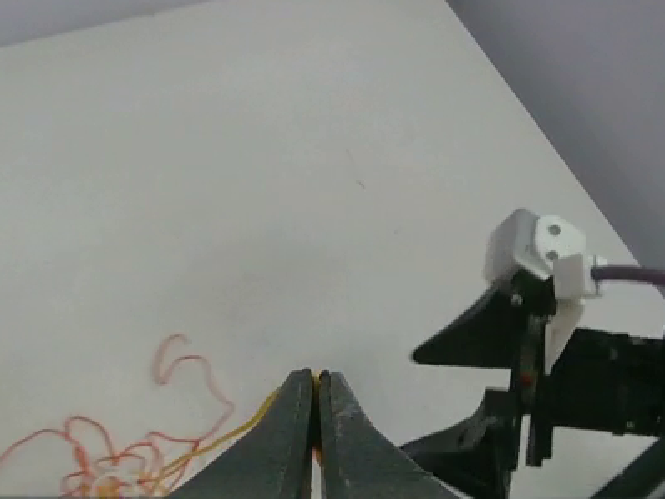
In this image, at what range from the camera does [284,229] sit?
683mm

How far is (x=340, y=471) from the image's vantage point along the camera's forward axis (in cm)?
8.4

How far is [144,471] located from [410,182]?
432 mm

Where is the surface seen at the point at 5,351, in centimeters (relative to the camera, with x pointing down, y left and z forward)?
(8.6, 27.8, 53.9)

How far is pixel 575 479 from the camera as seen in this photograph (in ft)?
2.146

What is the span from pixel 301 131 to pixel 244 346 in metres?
0.271

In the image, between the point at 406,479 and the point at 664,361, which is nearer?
the point at 406,479

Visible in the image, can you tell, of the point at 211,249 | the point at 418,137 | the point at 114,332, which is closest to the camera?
the point at 114,332

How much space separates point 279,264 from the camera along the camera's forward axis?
660 mm

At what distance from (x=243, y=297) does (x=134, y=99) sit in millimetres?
250

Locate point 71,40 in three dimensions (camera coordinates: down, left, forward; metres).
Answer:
(-0.221, 0.281, 0.711)

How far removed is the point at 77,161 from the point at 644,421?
0.547 m

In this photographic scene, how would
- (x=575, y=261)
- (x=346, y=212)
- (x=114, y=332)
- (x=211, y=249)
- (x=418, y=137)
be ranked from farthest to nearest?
(x=418, y=137) > (x=346, y=212) > (x=211, y=249) > (x=114, y=332) > (x=575, y=261)

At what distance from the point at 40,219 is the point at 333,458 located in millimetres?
586

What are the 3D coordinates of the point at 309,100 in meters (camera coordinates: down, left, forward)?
(-0.171, 0.029, 0.779)

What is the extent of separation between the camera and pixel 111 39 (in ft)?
2.390

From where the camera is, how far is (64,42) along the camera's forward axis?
2.322ft

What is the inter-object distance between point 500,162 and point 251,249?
13.98 inches

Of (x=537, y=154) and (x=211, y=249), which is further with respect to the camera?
(x=537, y=154)

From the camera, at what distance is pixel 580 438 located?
679 millimetres

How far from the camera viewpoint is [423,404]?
25.03 inches

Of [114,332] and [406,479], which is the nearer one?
[406,479]

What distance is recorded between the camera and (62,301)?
57.4 cm
